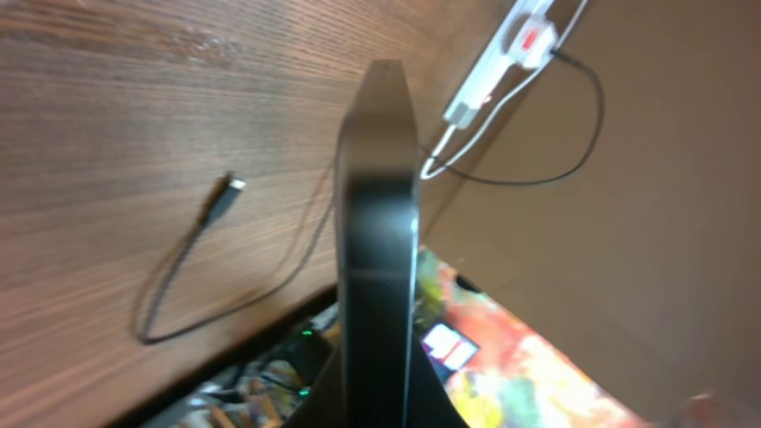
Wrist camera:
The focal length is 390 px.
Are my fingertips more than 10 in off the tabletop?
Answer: No
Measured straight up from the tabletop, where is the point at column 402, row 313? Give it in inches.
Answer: 6.0 in
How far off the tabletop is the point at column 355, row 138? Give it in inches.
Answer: 5.2 in
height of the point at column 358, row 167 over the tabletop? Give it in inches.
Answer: 5.4 in
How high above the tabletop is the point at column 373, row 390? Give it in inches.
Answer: 6.1 in
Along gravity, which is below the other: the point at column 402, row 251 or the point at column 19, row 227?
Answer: The point at column 19, row 227
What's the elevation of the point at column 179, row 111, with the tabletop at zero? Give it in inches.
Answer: 0.0 in
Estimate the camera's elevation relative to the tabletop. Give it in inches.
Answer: 6.2 in
